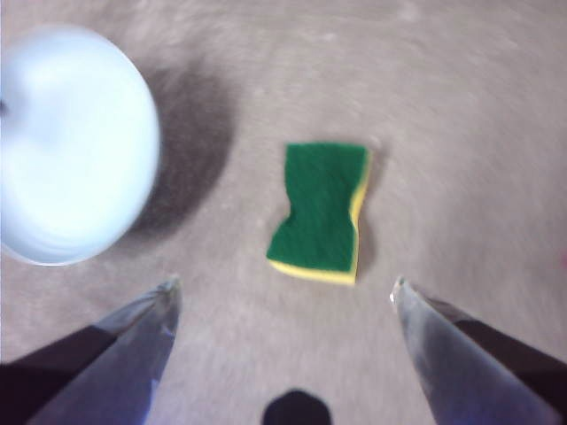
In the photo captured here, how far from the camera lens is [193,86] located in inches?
16.21

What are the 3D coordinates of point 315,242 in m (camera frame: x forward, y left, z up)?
(0.291, -0.018, -0.023)

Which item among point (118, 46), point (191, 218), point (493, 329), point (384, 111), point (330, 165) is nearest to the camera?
point (493, 329)

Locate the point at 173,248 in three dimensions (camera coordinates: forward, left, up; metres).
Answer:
(0.362, 0.106, -0.034)

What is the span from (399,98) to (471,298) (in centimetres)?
17.1

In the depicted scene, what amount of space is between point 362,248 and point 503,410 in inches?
10.13

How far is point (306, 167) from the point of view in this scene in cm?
30.5

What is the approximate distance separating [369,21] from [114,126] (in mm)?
258

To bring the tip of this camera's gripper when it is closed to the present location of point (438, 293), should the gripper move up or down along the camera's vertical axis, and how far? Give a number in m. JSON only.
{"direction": "down", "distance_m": 0.032}

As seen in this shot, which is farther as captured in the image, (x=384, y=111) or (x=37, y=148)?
(x=37, y=148)

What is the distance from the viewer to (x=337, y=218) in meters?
0.294

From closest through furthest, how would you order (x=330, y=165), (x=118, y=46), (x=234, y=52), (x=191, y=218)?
1. (x=330, y=165)
2. (x=191, y=218)
3. (x=234, y=52)
4. (x=118, y=46)

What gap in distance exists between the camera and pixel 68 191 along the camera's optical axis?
1.243 feet

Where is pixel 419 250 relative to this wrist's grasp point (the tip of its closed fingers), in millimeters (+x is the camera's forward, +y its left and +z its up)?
(163, -96, -3)

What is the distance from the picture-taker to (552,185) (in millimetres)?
281

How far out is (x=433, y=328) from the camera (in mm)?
89

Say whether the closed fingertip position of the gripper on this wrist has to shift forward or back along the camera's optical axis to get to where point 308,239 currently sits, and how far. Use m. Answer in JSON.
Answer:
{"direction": "forward", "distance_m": 0.159}

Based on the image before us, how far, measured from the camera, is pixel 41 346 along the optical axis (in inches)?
14.69

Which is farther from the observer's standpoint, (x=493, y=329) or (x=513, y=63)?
(x=513, y=63)

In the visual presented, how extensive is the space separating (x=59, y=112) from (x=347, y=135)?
26.9 cm

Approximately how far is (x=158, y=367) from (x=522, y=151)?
0.295m

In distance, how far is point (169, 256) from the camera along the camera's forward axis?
1.182ft

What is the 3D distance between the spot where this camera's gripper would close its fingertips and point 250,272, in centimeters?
20.3

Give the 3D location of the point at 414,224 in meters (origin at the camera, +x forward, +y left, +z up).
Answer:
(0.303, -0.094, -0.010)

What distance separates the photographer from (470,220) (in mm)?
292

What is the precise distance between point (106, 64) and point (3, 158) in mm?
132

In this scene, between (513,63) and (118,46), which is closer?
(513,63)
